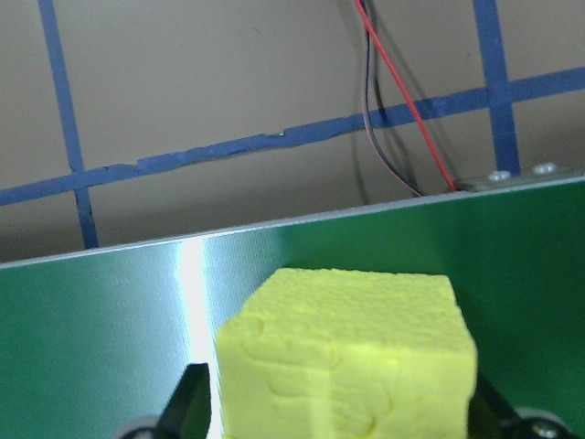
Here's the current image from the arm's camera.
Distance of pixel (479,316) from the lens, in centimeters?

14.4 cm.

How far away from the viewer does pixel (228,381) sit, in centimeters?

11.4 cm.

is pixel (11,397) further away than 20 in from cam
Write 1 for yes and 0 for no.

0

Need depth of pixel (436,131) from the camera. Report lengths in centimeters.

20.7 cm.

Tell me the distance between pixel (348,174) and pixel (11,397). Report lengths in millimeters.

194 mm.

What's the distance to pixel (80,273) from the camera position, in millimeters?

183 mm.

